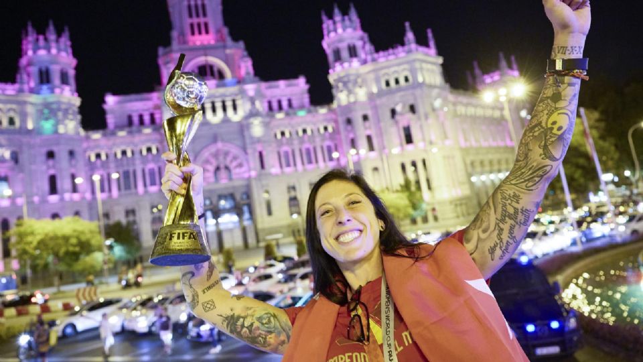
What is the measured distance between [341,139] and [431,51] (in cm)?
1684

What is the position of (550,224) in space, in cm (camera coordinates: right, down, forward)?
(1371, 262, 2498)

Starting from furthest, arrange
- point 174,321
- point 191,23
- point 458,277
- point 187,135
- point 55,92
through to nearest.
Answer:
point 191,23
point 55,92
point 174,321
point 187,135
point 458,277

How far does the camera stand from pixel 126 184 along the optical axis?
176 feet

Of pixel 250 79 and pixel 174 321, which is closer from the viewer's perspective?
pixel 174 321

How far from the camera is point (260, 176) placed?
5438 cm

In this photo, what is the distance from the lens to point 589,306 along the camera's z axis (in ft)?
33.7

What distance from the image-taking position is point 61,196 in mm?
47875

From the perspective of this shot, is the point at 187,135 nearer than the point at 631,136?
Yes

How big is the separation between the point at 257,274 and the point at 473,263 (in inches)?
757

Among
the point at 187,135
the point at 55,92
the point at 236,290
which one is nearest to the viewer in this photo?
the point at 187,135

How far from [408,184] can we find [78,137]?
3894cm

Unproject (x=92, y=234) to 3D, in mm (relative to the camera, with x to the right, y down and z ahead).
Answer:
(-19468, 4576, 35469)

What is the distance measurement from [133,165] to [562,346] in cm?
5522

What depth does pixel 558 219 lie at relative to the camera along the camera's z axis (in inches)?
1152

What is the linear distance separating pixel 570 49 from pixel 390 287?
143cm

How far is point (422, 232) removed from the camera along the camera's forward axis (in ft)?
121

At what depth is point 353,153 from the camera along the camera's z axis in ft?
175

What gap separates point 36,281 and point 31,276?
2.49 feet

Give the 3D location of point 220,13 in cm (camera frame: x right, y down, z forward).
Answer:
(-1540, -2536, 6344)

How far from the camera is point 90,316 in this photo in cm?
1845

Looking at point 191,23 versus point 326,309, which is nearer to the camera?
point 326,309

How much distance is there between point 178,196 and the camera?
8.27 ft
